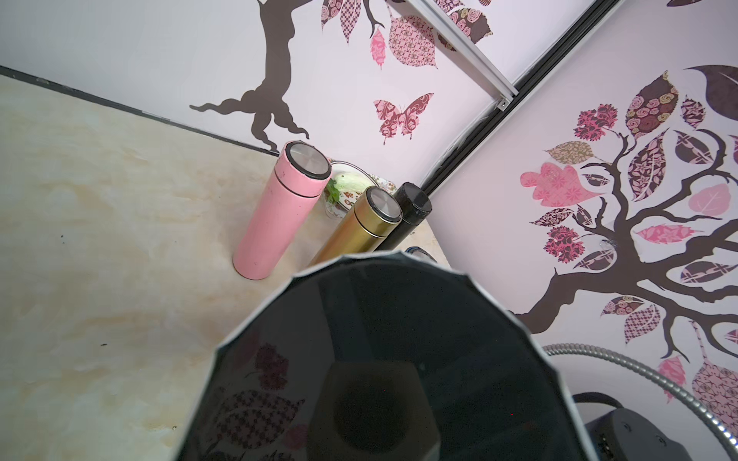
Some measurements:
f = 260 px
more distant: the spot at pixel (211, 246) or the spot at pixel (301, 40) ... spot at pixel (301, 40)
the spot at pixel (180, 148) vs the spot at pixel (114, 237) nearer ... spot at pixel (114, 237)
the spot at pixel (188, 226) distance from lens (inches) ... 15.8
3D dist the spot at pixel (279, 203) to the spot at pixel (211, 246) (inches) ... 7.0
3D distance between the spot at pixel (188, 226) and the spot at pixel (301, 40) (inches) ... 15.3
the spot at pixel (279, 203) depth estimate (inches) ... 12.2
